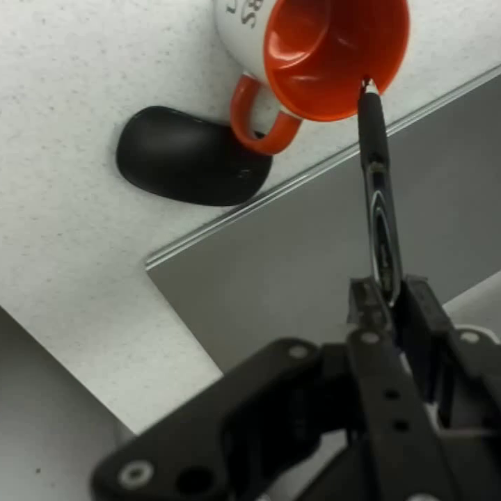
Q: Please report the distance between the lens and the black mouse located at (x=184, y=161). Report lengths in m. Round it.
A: 0.35 metres
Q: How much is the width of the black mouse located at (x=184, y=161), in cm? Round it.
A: 6 centimetres
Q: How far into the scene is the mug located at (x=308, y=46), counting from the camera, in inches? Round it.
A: 13 inches
